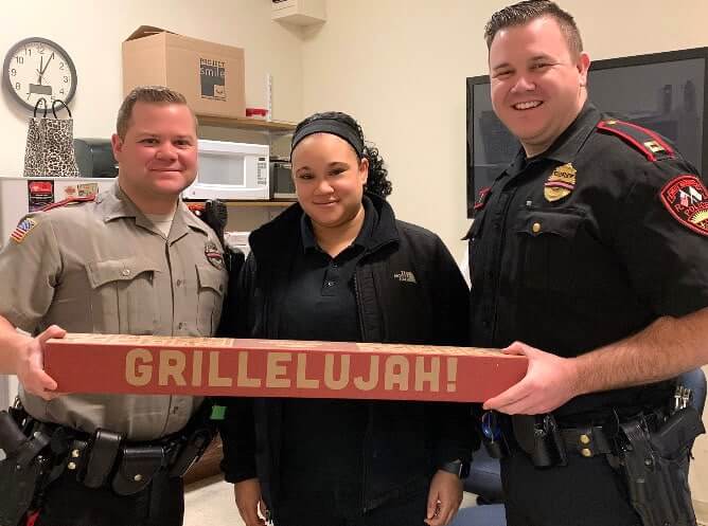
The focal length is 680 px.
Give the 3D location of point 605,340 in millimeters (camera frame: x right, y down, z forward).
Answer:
(492, 151, 1324)

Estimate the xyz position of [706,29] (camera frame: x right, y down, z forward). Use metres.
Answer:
(1.62, -1.08, 3.11)

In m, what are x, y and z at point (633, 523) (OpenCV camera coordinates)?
(0.54, 0.51, 1.31)

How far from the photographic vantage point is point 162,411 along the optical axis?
1.59 m

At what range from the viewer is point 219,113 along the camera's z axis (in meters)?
3.94

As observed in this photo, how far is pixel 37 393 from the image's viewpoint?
1283 mm

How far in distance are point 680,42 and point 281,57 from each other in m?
2.62

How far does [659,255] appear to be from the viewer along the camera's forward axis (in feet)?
4.01

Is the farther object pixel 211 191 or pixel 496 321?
pixel 211 191

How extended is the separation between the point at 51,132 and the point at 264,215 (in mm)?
1818

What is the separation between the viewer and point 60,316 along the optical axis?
156 cm

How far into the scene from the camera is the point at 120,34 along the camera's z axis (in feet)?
12.6

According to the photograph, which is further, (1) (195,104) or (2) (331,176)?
(1) (195,104)

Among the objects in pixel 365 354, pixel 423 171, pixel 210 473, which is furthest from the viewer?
pixel 423 171

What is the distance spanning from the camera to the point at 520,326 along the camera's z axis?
4.57 ft

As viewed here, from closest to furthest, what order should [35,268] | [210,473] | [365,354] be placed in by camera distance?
[365,354], [35,268], [210,473]

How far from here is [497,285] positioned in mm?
1451

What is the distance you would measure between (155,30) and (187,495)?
2.50 m

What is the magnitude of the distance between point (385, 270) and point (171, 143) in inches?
23.7

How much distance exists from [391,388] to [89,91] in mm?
3099

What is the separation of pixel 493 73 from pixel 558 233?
407 mm

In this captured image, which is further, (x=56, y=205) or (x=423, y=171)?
(x=423, y=171)

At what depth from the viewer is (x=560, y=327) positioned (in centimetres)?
135
